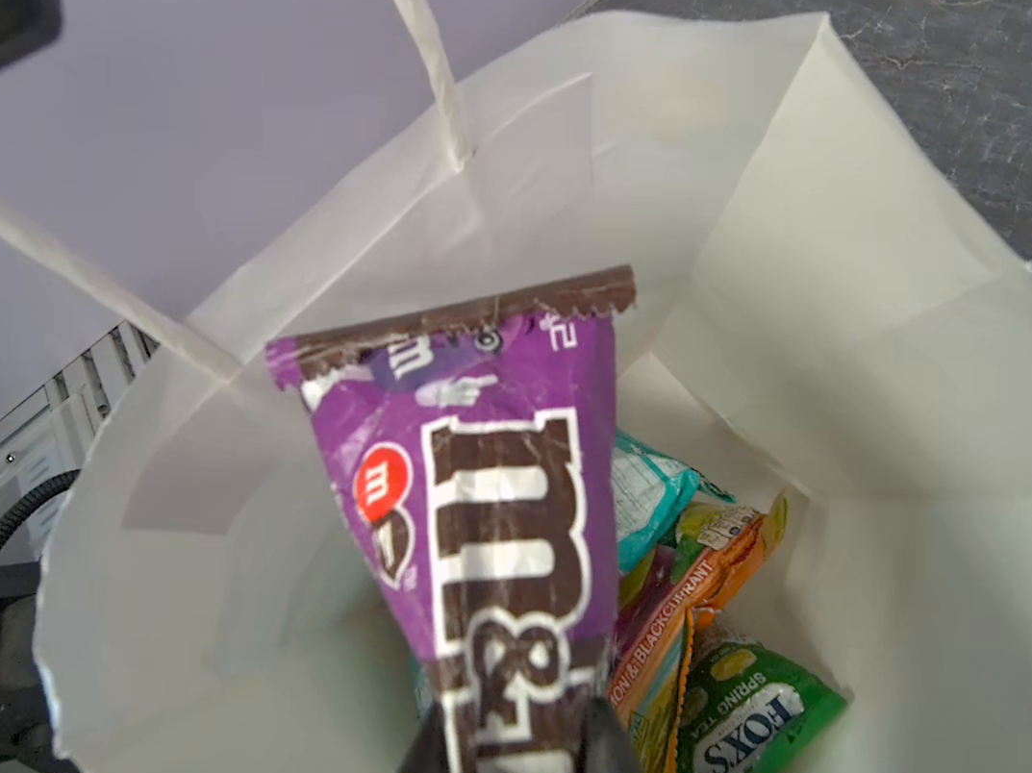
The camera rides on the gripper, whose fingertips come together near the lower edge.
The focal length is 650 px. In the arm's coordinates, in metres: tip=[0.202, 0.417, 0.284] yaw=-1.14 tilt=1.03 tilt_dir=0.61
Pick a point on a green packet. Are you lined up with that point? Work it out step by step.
Green packet: at (754, 706)
Going straight down, the gripper lands at: (516, 740)
Offset right in the picture: about 0.040 m
Offset up in the picture: about 0.019 m
Picture right, in the arm's axes = (cos(yaw), sin(yaw)) = (cos(-1.14), sin(-1.14)) = (0.418, -0.909)
Picture up, in the arm's axes = (-sin(yaw), cos(yaw)) = (0.909, 0.418)
Move = offset right * picture right + offset up * picture up = 0.040 * (0.418, -0.909) + 0.019 * (0.909, 0.418) = (0.034, -0.028) m
Goal = tip + move = (0.202, 0.417) + (0.034, -0.028) = (0.236, 0.389) m
Distance to move = sqrt(0.034^2 + (-0.028)^2) = 0.044 m
Lined up (within 0.02 m)? 0.044 >= 0.02, so no
